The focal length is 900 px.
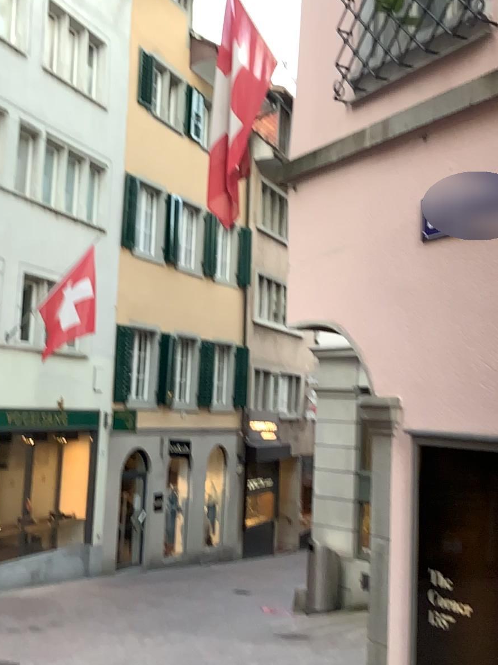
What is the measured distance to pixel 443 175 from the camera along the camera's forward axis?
14.4ft

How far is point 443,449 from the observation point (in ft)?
13.9

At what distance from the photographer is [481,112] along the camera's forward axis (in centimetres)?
418

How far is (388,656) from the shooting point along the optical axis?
14.7 feet

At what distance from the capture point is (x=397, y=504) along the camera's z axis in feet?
14.9

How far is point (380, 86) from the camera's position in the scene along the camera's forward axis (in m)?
4.81
